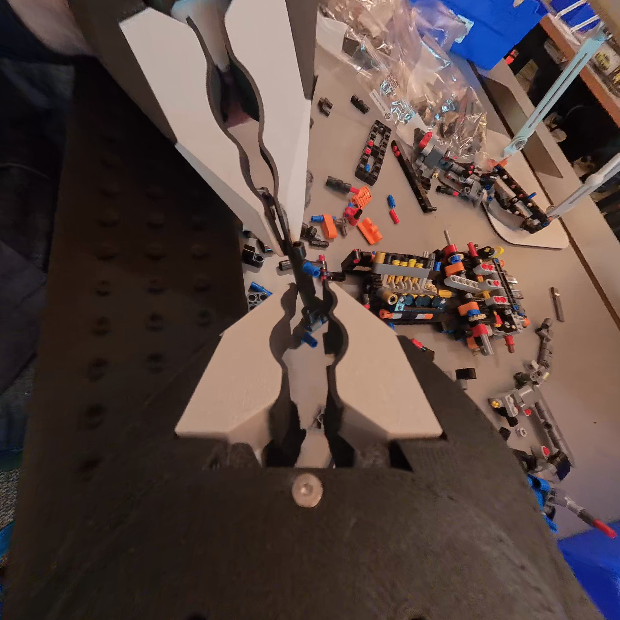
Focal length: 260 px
depth of the point at (430, 115): 32.0 centimeters.
Distance (the point at (94, 241), the point at (430, 115)): 37.9 centimeters.
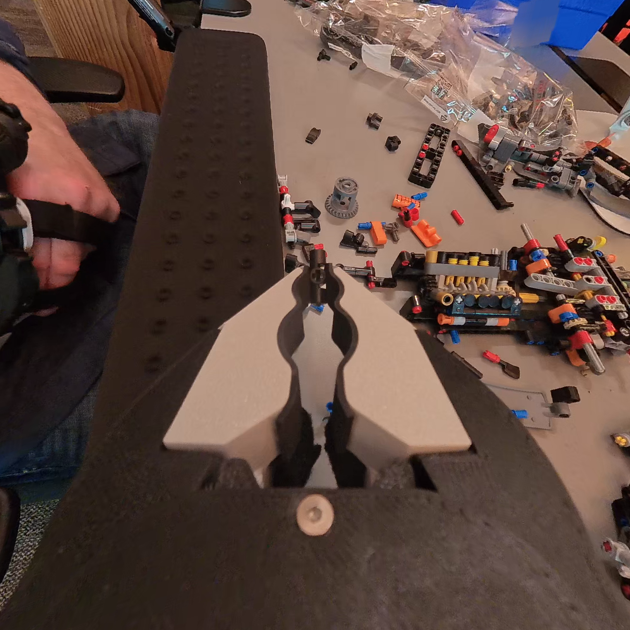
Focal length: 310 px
depth of the point at (339, 94): 35.7 centimeters.
Distance (the point at (449, 376), the point at (510, 311)): 15.3 centimeters.
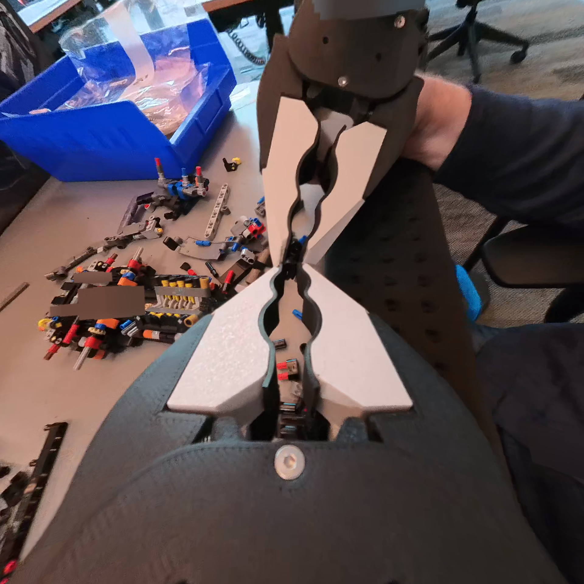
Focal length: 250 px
depth of the point at (280, 307): 21.8 centimeters.
Distance (the point at (280, 307), the point at (122, 147)): 30.1 centimeters.
